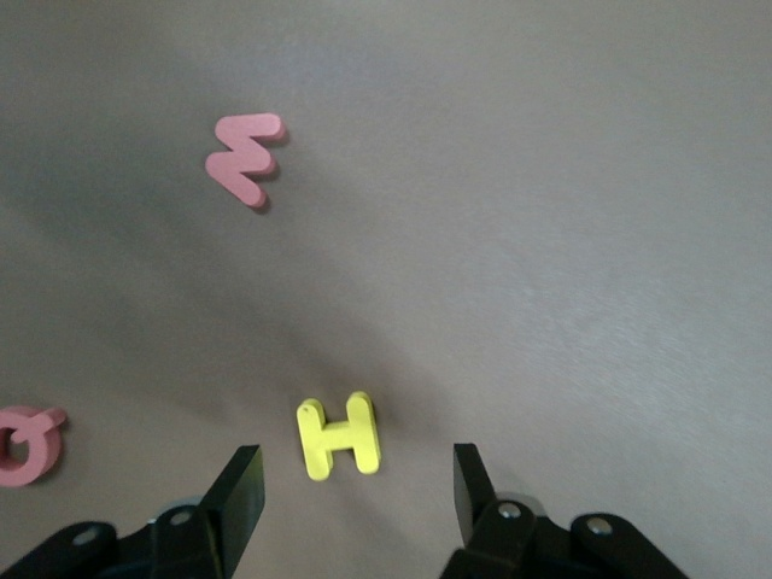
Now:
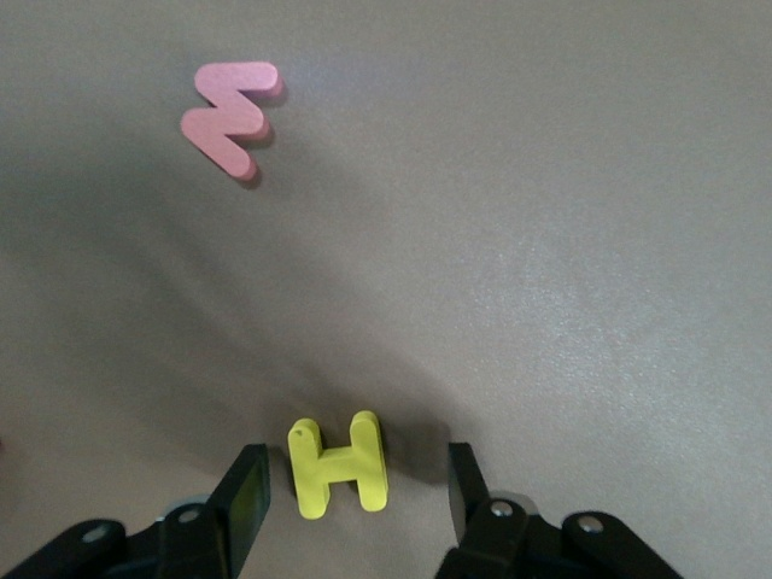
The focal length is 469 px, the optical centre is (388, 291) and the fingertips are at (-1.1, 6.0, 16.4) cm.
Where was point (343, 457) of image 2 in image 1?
[342, 430]
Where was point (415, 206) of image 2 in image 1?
[395, 223]
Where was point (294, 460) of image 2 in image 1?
[302, 431]
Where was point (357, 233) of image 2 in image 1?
[349, 246]
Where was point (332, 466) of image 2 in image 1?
[333, 437]
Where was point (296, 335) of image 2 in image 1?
[301, 330]
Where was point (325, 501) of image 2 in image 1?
[328, 465]
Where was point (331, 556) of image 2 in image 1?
[333, 511]
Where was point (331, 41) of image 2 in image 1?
[323, 93]
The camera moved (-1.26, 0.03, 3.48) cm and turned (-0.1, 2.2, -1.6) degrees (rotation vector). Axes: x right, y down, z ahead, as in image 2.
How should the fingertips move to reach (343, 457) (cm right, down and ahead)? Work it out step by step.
In image 1: (342, 430)
Lens distortion: small
Corrected for the turn = (342, 430) rotated by (0.1, -2.2, 1.6) degrees = (320, 428)
Disparity in y = 428 − 457 = -29 px
Pixels from centre = 428 − 291 = 137 px
Depth = (focal length × move down − pixels from centre × move ahead) / disparity = (469 × 0.03 − 137 × 3.48) / (-29) = (14.07 − 476.76) / (-29) = -462.69 / (-29) = 16.0 cm
Right of the camera = (x − centre x) × depth / focal length = (343 − 388) × 16.0 / 469 = -1.5 cm
Down from the camera = (y − centre y) × depth / focal length = (457 − 291) × 16.0 / 469 = 5.7 cm
Offset = (right, down, depth) − fingertips = (-1.5, 5.7, 16.0) − (-1.1, 6.0, 16.4) = (-0.4, -0.3, -0.4) cm
Between the fingers? yes
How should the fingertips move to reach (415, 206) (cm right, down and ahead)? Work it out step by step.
In image 1: (395, 223)
Lens distortion: small
Corrected for the turn = (395, 223) rotated by (0.1, -2.2, 1.6) degrees = (379, 222)
Disparity in x = 379 − 415 = -36 px
Pixels from centre = 379 − 388 = -9 px
Depth = (focal length × move right − pixels from centre × move ahead) / disparity = (469 × (-1.26) − (-9) × 3.48) / (-36) = (-590.94 − (-31.32)) / (-36) = -559.62 / (-36) = 15.5 cm
Right of the camera = (x − centre x) × depth / focal length = (415 − 388) × 15.5 / 469 = 0.9 cm
Down from the camera = (y − centre y) × depth / focal length = (206 − 291) × 15.5 / 469 = -2.8 cm
Offset = (right, down, depth) − fingertips = (0.9, -2.8, 15.5) − (-1.1, 6.0, 16.4) = (2.0, -8.8, -0.9) cm
Between the fingers? no
